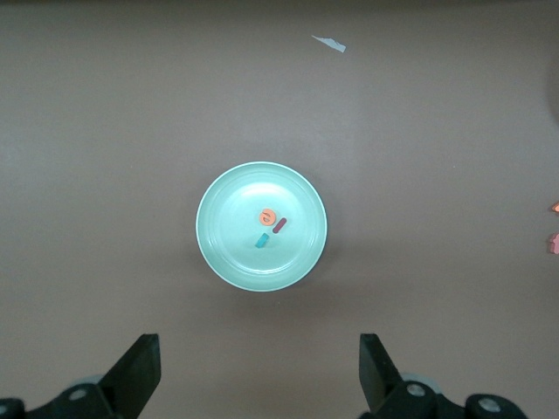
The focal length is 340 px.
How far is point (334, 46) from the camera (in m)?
0.51
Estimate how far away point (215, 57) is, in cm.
51.8
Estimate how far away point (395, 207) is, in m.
0.53
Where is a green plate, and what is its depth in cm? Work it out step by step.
Position in the image: (230, 229)
Opposite edges: (232, 168), (290, 284)
Size in pixels = √((290 − 232)² + (284 − 168)²) = 130 px
Actual size ≈ 19.8 cm
Depth = focal length × actual size / size in pixels = 340 × 19.8 / 130 = 51.8 cm
